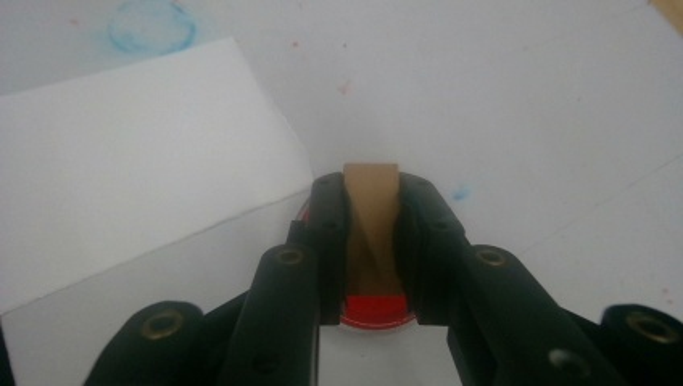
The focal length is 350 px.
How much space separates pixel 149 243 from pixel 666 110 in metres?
0.364

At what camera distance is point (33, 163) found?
17.2 cm

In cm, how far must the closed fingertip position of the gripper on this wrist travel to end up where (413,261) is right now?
3.2

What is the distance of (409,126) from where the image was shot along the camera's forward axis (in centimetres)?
21.8

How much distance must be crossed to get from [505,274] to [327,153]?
0.145m

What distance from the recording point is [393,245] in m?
0.096

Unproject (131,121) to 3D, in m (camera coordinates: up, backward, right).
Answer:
(0.039, -0.188, -0.113)

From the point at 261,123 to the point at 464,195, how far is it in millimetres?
127

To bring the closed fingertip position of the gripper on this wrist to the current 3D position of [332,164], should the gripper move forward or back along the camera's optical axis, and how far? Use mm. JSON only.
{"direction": "forward", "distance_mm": 88}

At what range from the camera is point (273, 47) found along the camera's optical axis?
22.1 cm

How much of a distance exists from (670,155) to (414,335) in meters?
0.235

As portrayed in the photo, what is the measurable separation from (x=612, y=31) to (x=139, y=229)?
37.3 cm

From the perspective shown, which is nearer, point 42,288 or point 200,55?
point 42,288

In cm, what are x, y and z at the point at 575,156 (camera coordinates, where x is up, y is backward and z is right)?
(2.4, -23.4, 15.8)

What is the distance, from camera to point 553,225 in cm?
21.3

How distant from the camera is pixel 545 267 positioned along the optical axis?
20.2 centimetres

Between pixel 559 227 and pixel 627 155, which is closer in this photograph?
pixel 559 227

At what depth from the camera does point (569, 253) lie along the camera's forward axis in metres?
0.208

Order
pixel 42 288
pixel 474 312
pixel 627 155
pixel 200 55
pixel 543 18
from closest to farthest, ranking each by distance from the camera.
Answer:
pixel 474 312 < pixel 42 288 < pixel 200 55 < pixel 627 155 < pixel 543 18

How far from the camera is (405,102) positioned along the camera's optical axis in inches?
8.82

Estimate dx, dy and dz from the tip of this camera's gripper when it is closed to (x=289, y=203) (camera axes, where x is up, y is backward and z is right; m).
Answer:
(0.001, -0.076, -0.037)

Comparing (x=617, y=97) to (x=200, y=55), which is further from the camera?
(x=617, y=97)

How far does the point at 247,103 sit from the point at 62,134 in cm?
9.5

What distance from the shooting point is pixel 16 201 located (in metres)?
0.165

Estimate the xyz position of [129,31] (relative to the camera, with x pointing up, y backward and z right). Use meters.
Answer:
(0.096, -0.207, -0.126)

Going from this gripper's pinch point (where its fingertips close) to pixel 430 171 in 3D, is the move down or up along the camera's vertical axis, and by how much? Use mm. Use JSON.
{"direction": "up", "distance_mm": 19}

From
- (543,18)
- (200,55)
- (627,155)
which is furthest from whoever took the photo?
(543,18)
